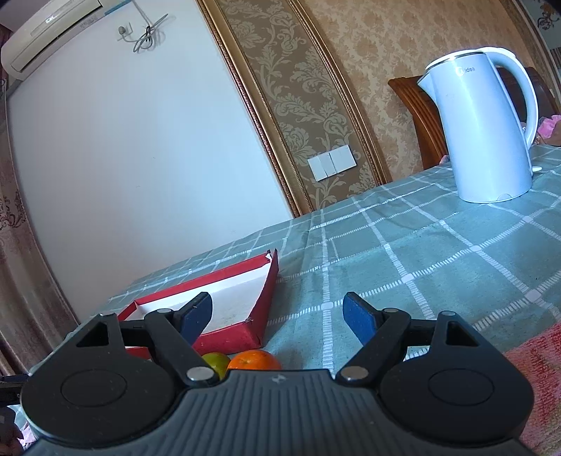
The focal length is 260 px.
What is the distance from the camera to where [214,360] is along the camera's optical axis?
203 mm

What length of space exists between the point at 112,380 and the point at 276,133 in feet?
3.103

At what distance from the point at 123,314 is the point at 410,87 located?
1.283m

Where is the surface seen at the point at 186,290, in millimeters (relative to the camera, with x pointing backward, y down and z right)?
(-453, 103, -166)

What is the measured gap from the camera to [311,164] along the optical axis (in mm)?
943

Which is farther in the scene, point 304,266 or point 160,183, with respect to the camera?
point 160,183

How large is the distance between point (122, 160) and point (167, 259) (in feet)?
1.549

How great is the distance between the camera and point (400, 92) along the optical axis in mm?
917

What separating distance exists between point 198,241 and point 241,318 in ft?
2.524

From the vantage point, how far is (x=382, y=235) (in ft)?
1.249

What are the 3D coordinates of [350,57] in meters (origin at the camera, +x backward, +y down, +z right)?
(-0.931, -0.777, 0.320)

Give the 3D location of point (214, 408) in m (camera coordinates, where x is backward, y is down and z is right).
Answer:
(-0.044, 0.036, -0.013)

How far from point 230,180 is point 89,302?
0.923 metres

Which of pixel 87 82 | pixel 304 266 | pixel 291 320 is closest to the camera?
pixel 291 320

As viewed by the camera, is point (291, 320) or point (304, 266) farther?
point (304, 266)

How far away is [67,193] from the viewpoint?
0.929 meters

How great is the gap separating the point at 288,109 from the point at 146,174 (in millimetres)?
624

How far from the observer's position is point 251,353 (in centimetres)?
18.7

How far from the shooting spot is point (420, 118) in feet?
2.917

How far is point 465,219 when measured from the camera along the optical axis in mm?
295

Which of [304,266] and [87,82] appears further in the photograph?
[87,82]

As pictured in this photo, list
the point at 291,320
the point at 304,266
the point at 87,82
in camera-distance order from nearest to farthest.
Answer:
the point at 291,320 → the point at 304,266 → the point at 87,82

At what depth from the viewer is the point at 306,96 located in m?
0.900
